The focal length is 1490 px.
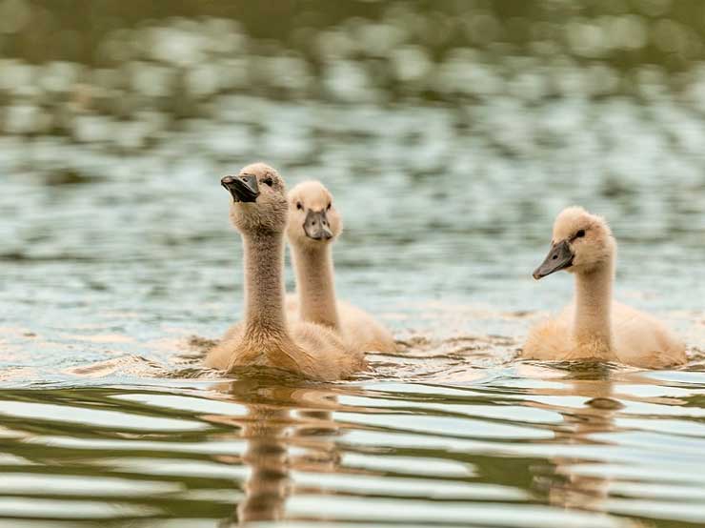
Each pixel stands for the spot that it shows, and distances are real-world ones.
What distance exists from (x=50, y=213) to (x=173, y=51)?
1329 centimetres

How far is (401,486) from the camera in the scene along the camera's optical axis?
7.11 meters

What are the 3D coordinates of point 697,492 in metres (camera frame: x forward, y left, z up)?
(7.16, -1.66, -1.10)

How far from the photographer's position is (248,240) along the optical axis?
33.2 ft

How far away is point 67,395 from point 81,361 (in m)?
1.81

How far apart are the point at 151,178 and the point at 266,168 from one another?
33.1 feet

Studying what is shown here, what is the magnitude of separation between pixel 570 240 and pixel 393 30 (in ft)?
75.4

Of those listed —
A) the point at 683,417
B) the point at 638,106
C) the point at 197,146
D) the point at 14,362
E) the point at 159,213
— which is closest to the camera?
the point at 683,417

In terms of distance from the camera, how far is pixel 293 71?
28.9m

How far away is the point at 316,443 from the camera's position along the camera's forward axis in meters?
8.09

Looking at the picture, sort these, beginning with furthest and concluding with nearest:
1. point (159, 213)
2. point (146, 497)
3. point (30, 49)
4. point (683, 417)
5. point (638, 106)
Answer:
point (30, 49)
point (638, 106)
point (159, 213)
point (683, 417)
point (146, 497)

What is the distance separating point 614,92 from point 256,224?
60.1 ft

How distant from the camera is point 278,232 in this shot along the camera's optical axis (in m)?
10.1

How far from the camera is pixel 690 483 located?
7.34 m

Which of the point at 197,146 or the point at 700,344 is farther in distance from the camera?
the point at 197,146

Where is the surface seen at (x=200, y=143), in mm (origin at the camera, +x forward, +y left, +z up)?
(22250, 2265, 1796)

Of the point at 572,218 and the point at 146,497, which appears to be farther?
the point at 572,218

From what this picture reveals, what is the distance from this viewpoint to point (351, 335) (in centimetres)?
1224

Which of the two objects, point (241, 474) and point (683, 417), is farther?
point (683, 417)

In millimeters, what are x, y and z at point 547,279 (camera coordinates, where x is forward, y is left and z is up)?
(16438, -2145, -173)

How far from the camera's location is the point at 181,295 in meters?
14.6

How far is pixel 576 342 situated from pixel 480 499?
4.78 m

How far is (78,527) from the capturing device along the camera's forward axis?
20.9ft
